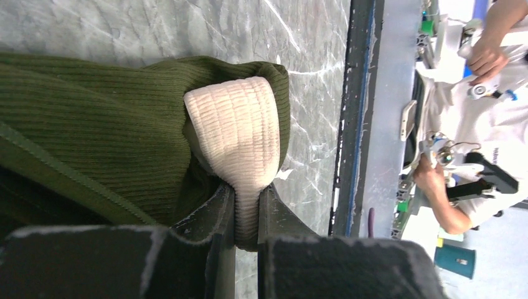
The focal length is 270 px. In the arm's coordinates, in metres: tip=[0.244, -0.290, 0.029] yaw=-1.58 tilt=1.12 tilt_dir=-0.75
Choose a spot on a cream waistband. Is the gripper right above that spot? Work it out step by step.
Cream waistband: at (235, 128)
Going straight down, the gripper lands at: (225, 176)
Gap right in the image ≈ -0.028 m, after correcting for the viewing angle (in raw pixels, the point is right of the landing spot)
Gap up in the image ≈ 0.032 m
Image right, in the arm's axes = (cos(yaw), sin(yaw)) = (cos(-1.58), sin(-1.58)) = (-0.009, -1.000)
Image up, in the arm's axes = (-sin(yaw), cos(yaw)) = (1.000, -0.009)
Move = gap right × image right + gap up × image up = -0.028 × (-0.009, -1.000) + 0.032 × (1.000, -0.009) = (0.032, 0.028) m
Target = tip + move = (0.244, -0.290) + (0.032, 0.028) = (0.276, -0.262) m
Length of the move = √(0.032² + 0.028²) = 0.043 m
Lined up (within 0.02 m)? 0.043 ≥ 0.02, so no
